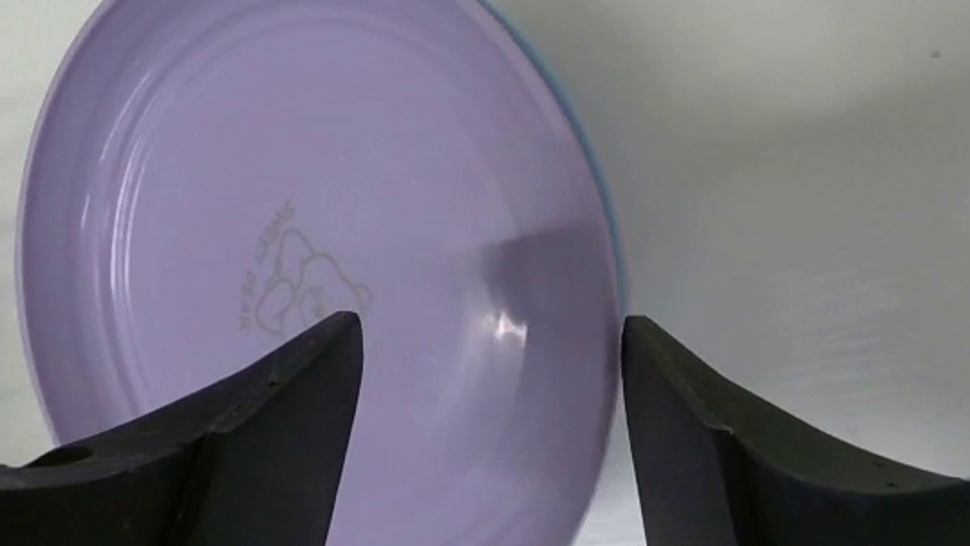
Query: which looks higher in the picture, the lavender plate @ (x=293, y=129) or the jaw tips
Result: In the picture, the lavender plate @ (x=293, y=129) appears higher than the jaw tips.
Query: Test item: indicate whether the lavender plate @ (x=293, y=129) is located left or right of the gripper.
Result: left
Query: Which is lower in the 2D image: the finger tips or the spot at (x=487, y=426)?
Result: In the 2D image, the spot at (x=487, y=426) appears lower than the finger tips.
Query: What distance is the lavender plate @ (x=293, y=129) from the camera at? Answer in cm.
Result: That's 20.4 centimetres.
